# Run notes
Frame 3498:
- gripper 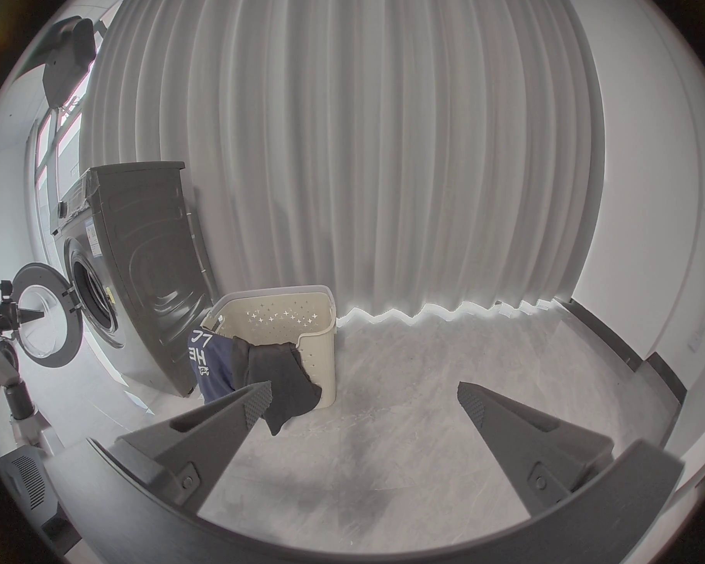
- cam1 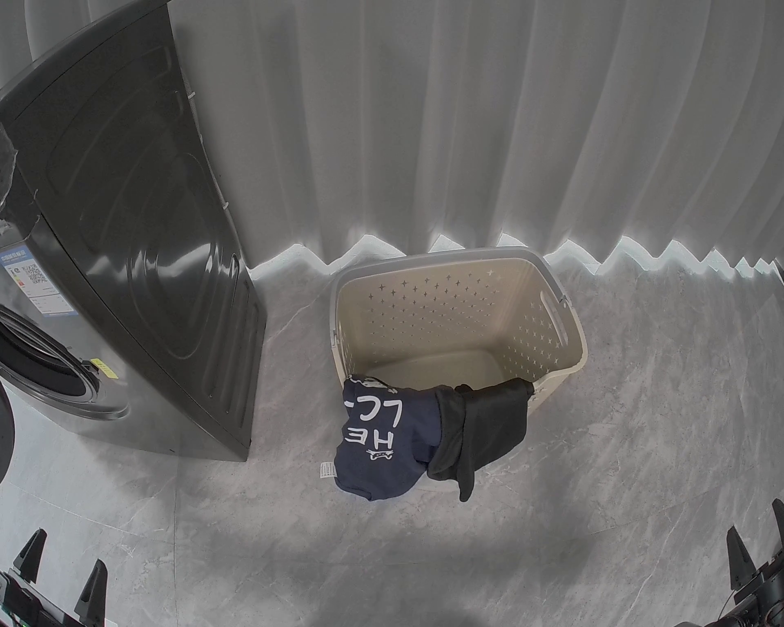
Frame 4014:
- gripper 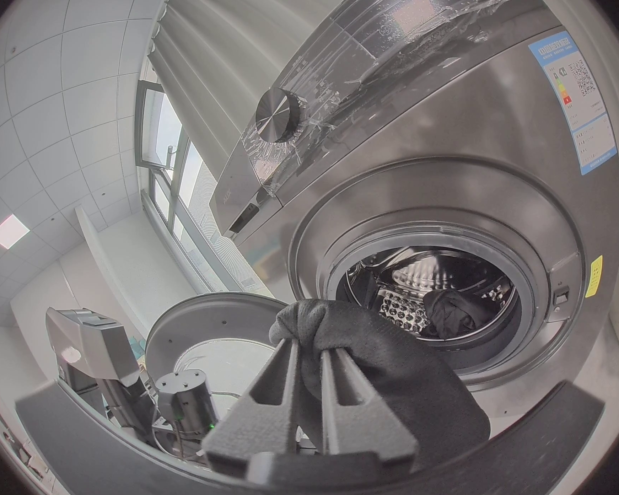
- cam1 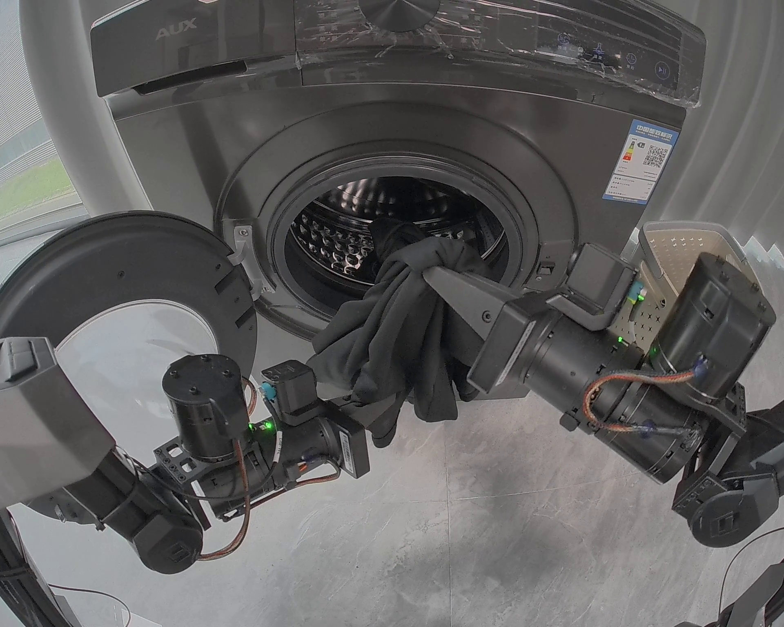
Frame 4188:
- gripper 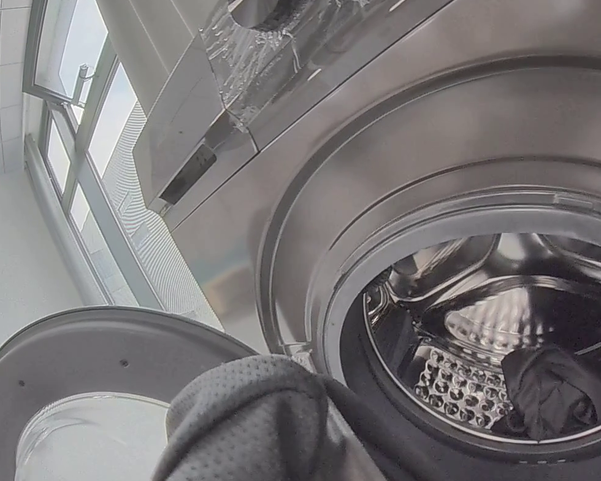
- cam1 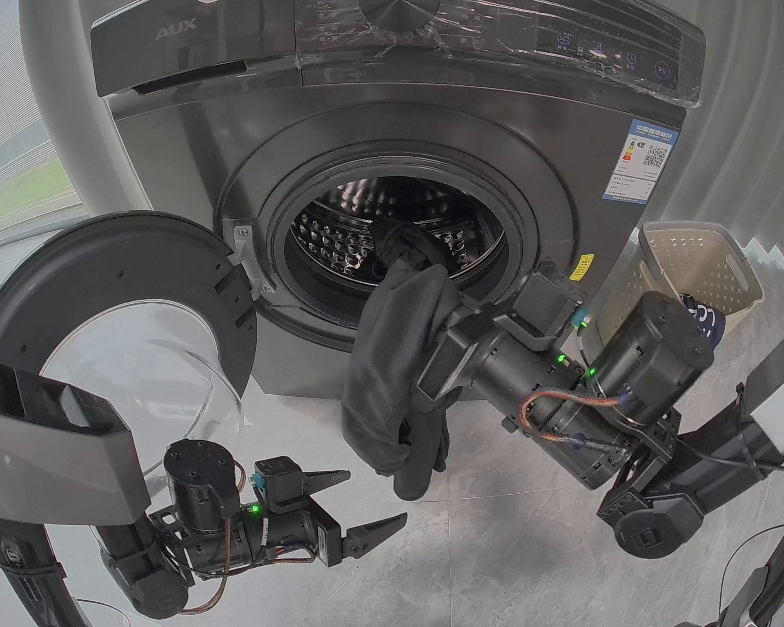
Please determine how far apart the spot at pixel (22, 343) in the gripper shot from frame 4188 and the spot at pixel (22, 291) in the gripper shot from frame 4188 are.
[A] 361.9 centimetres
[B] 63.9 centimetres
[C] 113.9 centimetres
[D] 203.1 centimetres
[A] 361.9 centimetres
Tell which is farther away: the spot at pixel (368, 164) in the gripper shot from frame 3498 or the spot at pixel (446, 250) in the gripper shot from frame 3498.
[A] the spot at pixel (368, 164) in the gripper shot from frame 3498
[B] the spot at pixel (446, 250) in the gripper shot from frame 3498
[B] the spot at pixel (446, 250) in the gripper shot from frame 3498
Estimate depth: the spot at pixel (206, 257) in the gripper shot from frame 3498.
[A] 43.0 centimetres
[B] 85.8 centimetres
[B] 85.8 centimetres
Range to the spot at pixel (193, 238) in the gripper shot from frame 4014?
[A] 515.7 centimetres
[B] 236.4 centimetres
[B] 236.4 centimetres
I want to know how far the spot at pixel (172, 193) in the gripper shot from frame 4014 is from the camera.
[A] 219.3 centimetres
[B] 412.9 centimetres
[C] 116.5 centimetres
[A] 219.3 centimetres
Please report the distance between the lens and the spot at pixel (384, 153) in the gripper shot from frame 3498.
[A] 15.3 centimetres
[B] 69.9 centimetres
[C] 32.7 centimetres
[B] 69.9 centimetres
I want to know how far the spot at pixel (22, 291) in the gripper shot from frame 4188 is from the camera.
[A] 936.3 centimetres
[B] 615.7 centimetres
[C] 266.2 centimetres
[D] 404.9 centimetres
[C] 266.2 centimetres
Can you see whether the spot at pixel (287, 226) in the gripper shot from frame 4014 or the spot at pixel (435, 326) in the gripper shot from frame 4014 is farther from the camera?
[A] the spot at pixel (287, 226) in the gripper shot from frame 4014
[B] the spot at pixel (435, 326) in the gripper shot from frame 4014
[B] the spot at pixel (435, 326) in the gripper shot from frame 4014
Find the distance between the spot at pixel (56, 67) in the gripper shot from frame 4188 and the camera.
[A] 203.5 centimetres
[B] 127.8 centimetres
[A] 203.5 centimetres
